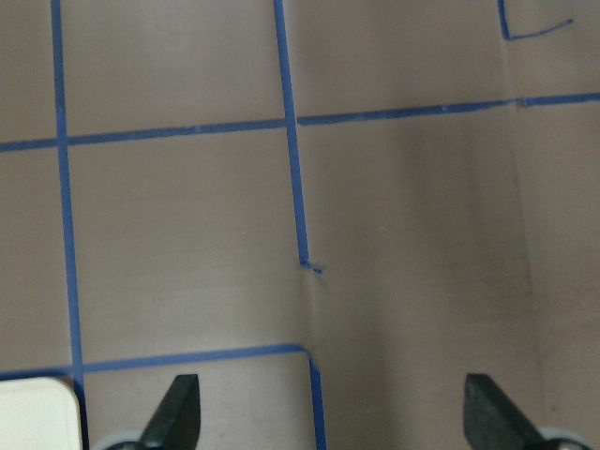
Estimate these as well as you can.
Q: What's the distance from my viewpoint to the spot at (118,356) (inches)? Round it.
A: 17 inches
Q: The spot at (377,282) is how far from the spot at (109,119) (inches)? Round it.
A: 13 inches
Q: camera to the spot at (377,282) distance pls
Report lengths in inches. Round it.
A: 18 inches
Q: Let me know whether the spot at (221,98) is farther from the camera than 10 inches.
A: yes
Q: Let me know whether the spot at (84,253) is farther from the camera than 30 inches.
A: no
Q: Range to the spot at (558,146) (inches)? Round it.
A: 18 inches
